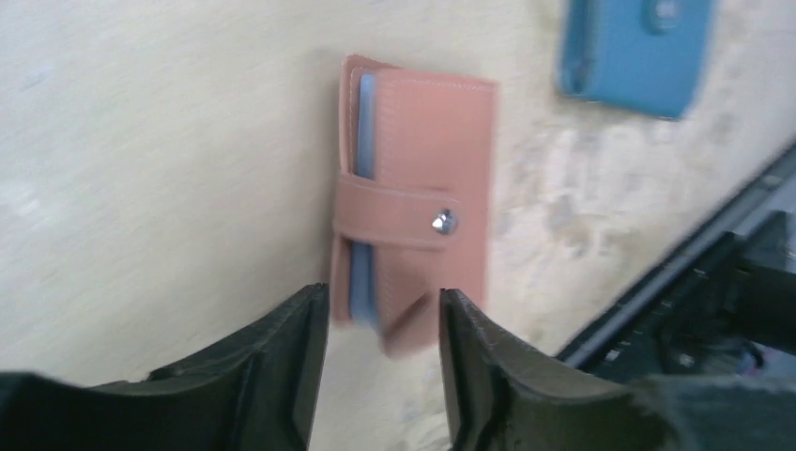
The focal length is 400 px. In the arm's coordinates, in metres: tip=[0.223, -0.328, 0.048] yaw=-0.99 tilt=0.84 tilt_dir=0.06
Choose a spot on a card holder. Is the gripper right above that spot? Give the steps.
Card holder: at (410, 204)
Going straight down, the gripper lands at: (382, 295)
Error right in the picture ≈ 0.008 m
Error up in the picture ≈ 0.033 m
Picture right, in the arm's axes = (cos(yaw), sin(yaw)) = (cos(-0.99), sin(-0.99)) = (0.549, -0.836)
Picture up, in the arm's axes = (-sin(yaw), cos(yaw)) = (0.836, 0.549)
Move = error right × picture right + error up × picture up = 0.008 × (0.549, -0.836) + 0.033 × (0.836, 0.549) = (0.032, 0.011) m
New position = tip + move = (0.223, -0.328) + (0.032, 0.011) = (0.255, -0.317) m
Length of the move = √(0.032² + 0.011²) = 0.034 m
Lined up (within 0.02 m)? 0.034 ≥ 0.02, so no
